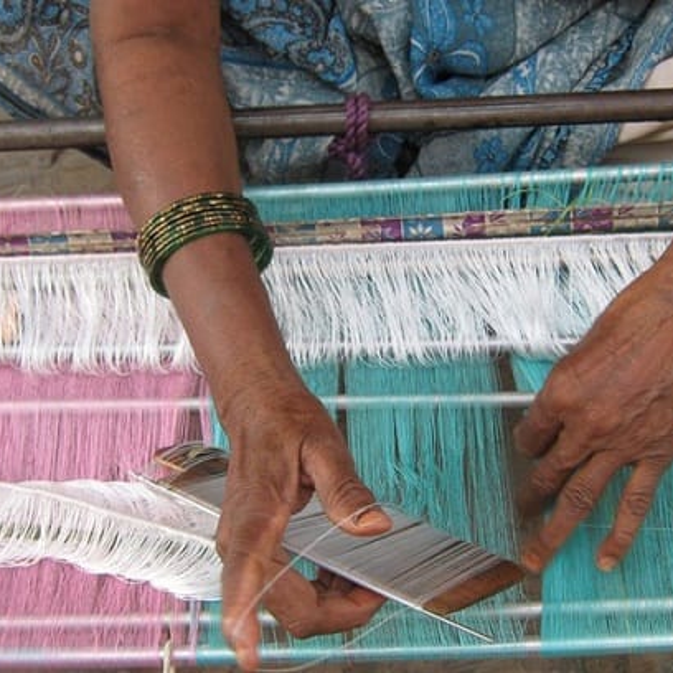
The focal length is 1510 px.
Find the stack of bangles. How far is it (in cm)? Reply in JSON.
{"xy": [198, 226], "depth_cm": 76.8}
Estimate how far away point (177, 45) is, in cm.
80.9
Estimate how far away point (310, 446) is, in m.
0.698
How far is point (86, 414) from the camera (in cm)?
87.9
